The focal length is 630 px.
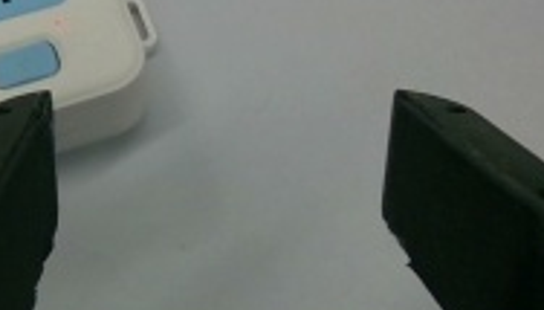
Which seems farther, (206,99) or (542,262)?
(206,99)

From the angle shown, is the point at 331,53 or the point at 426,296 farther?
the point at 331,53

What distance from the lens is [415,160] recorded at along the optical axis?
0.10 m

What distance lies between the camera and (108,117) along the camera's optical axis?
17.0cm

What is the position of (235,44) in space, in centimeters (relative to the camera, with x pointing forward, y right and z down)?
(20.5, -1.2, -3.6)

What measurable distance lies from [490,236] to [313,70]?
12.9 centimetres

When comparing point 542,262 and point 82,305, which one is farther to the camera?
point 82,305

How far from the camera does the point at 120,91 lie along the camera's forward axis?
0.534 feet

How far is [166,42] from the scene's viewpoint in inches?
7.95

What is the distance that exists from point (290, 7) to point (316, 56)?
21 mm

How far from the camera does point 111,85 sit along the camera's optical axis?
0.528 feet

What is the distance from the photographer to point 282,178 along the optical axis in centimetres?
18.9

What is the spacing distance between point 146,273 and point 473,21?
13.8cm

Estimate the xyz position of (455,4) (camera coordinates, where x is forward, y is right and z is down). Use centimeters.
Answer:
(22.5, 6.2, -5.2)

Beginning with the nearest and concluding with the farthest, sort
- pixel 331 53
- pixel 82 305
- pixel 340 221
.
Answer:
pixel 82 305 → pixel 340 221 → pixel 331 53

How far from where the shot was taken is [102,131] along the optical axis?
0.578ft

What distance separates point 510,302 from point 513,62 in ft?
0.51

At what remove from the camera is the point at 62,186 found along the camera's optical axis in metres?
0.18

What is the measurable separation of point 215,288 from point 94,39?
7.5cm

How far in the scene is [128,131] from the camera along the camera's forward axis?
0.615 ft

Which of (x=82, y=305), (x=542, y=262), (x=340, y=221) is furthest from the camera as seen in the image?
(x=340, y=221)

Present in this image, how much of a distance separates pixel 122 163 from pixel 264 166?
4.2cm

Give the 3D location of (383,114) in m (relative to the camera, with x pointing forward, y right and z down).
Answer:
(0.203, 0.034, -0.013)
